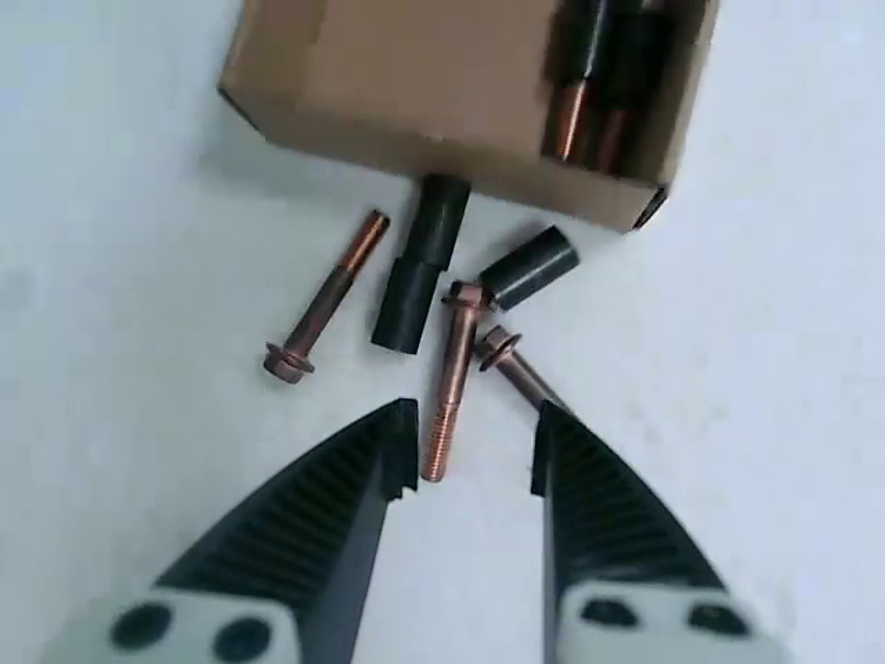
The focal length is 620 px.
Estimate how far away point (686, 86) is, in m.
0.179
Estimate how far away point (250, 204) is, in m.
0.243
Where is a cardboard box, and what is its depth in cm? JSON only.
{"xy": [416, 85], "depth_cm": 24.0}
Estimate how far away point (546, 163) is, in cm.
18.7
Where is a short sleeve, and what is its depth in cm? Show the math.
Pixel: (534, 267)
Endpoints: (489, 294), (569, 242)
Span in the image = sqrt((569 - 489)^2 + (294 - 242)^2) = 95 px
Physical span: about 3.3 cm
Distance from the camera = focal length * physical span / span in the image = 620 * 3.3 / 95 = 21.5 cm
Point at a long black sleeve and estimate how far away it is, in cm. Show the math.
Pixel: (416, 270)
Endpoints: (392, 348), (451, 177)
Span in the image = sqrt((451 - 392)^2 + (348 - 177)^2) = 181 px
Physical span: about 6.4 cm
Distance from the camera = focal length * physical span / span in the image = 620 * 6.4 / 181 = 21.9 cm
